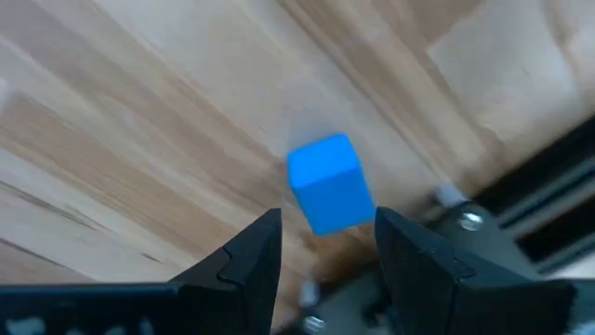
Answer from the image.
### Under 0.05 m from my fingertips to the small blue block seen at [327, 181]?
yes

